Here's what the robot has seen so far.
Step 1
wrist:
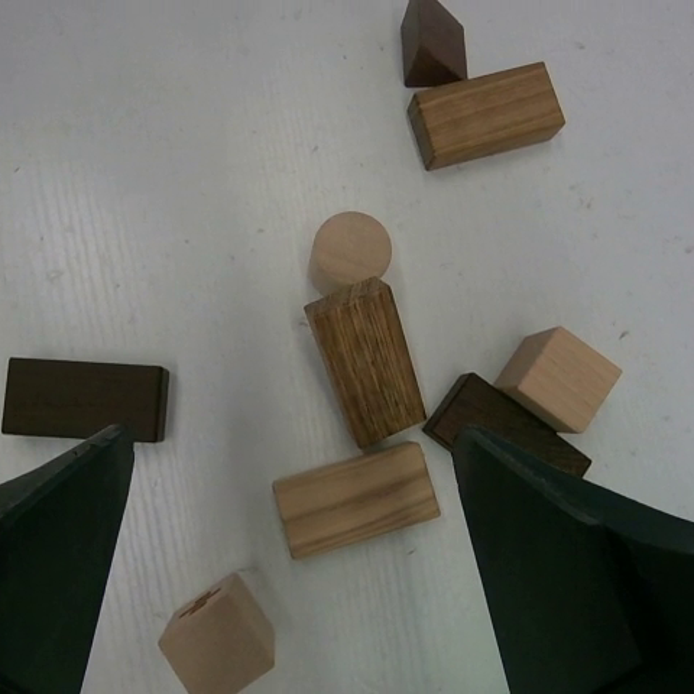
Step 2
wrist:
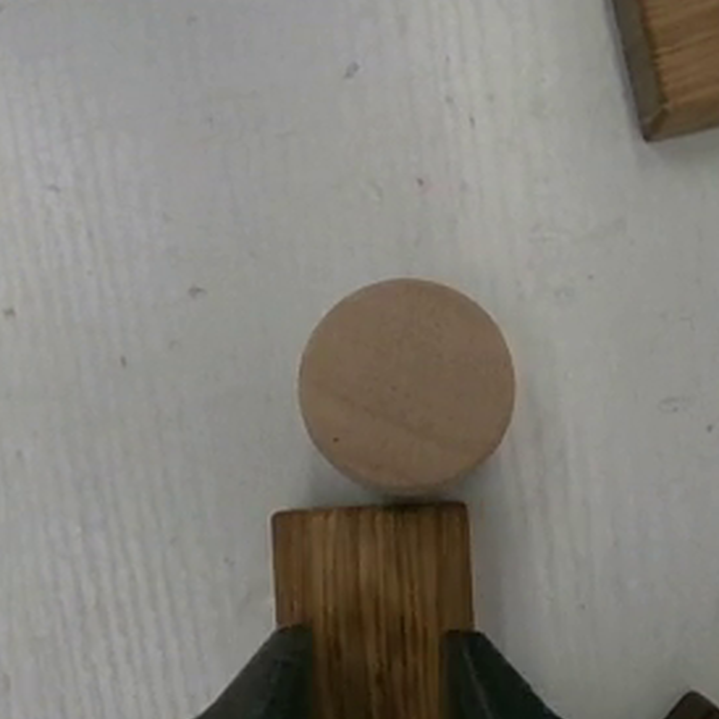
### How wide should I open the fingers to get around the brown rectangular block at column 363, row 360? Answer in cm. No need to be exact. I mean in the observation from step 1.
3

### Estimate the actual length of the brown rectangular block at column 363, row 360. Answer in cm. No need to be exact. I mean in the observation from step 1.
6

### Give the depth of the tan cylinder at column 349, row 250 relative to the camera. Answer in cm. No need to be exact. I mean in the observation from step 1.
21

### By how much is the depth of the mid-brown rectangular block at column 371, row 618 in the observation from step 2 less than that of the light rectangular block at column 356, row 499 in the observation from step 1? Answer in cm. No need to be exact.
7

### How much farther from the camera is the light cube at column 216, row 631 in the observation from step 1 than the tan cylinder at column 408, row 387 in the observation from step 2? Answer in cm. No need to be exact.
5

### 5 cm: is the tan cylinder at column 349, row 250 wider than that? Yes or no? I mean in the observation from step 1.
No

